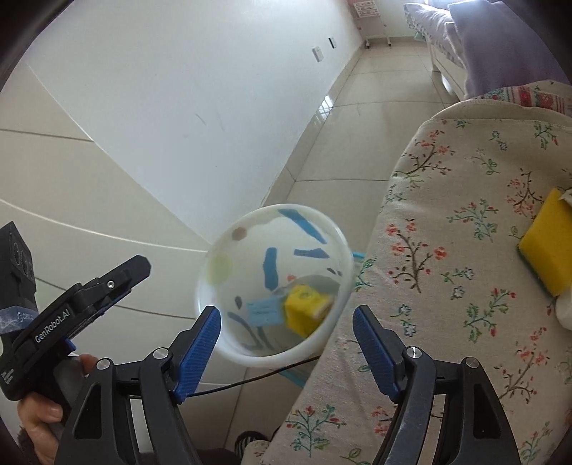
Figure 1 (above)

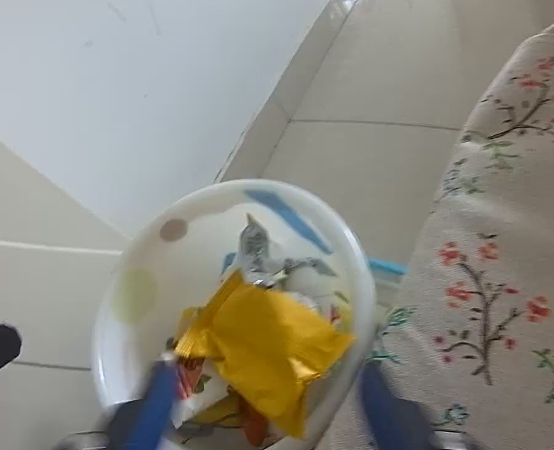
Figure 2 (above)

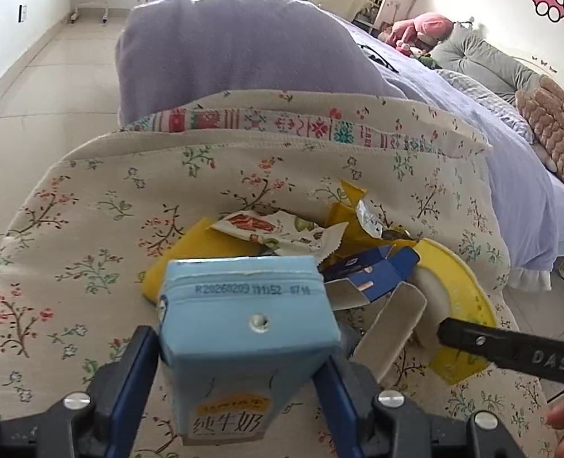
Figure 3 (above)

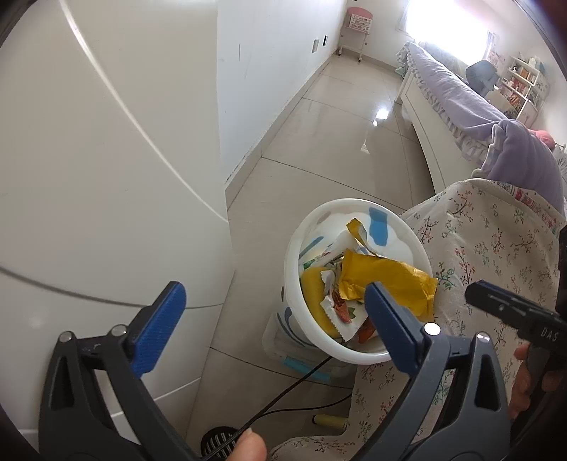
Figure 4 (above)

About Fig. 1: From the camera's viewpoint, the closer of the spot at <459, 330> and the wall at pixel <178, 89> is the spot at <459, 330>.
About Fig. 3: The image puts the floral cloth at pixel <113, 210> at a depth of 0.28 m.
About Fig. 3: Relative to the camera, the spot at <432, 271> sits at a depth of 0.25 m.
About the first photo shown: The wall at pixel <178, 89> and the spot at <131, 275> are 0.47 m apart.
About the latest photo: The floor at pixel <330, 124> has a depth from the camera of 0.92 m.
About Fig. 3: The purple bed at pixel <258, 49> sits 0.27 m from the camera.
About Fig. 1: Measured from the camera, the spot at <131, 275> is 0.13 m away.
